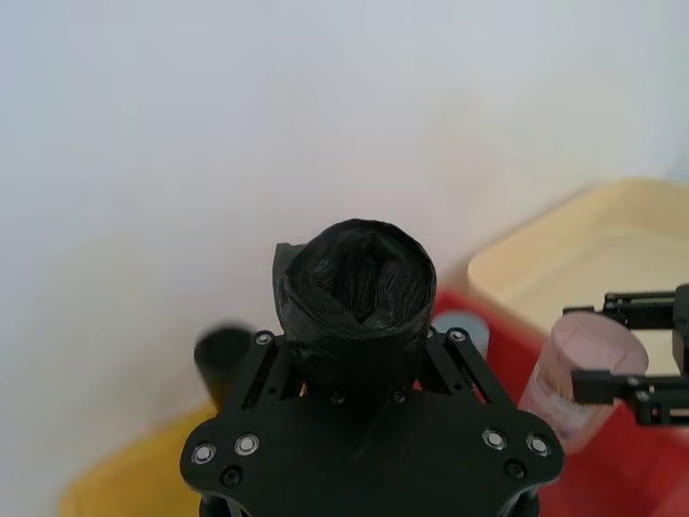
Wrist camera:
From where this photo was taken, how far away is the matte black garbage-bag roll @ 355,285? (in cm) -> Approximately 13.5 cm
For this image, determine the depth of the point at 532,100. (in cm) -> Approximately 43.0 cm
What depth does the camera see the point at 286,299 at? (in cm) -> Approximately 12.6 cm
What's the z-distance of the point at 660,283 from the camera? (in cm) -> Approximately 49.8 cm
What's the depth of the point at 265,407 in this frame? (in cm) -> Approximately 12.0 cm
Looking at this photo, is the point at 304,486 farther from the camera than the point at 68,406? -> No
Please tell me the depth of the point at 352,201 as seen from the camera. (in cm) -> Approximately 34.8 cm
